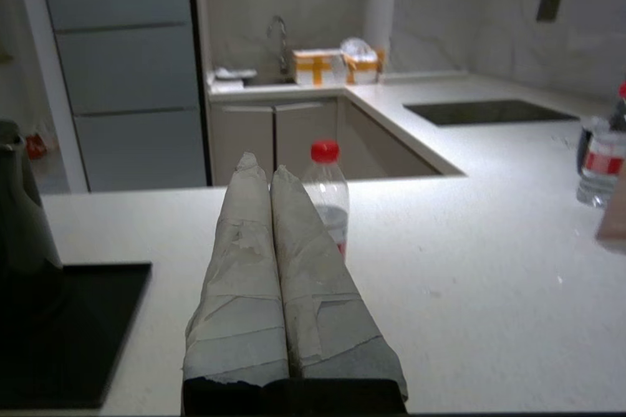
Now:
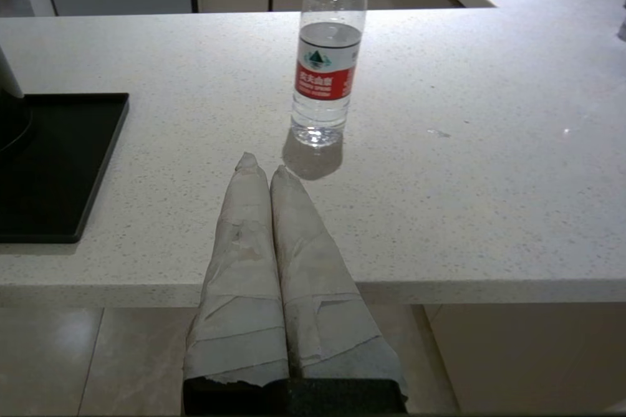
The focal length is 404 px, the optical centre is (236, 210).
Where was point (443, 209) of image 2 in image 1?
[442, 368]
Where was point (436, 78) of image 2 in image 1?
[422, 241]
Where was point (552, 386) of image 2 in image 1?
out of view
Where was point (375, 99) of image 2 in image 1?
[370, 262]
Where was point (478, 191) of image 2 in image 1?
[474, 349]
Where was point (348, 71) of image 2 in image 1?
[340, 246]
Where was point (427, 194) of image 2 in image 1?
[426, 354]
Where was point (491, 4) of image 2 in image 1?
[462, 172]
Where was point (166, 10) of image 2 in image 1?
[183, 175]
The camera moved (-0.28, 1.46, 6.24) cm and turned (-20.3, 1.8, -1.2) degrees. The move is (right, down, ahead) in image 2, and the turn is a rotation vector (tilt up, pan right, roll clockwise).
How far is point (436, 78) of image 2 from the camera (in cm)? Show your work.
Match in image 1: (422, 241)
Lens distortion: small
With the camera's turn undone = (422, 241) rotated by (20.3, -1.8, 1.2) degrees = (414, 99)
Disparity in x = 414 - 436 = -22 px
Pixels from centre = 414 - 236 = 178 px
Depth = (focal length * move right - pixels from centre * move ahead) / disparity = (404 * (-0.28) - 178 * 6.24) / (-22) = (-113.12 - 1110.72) / (-22) = -1223.84 / (-22) = 55.6 cm
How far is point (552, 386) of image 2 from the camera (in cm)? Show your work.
Match in image 1: out of view, so can't triangulate
Depth by eye: about 72.2 cm
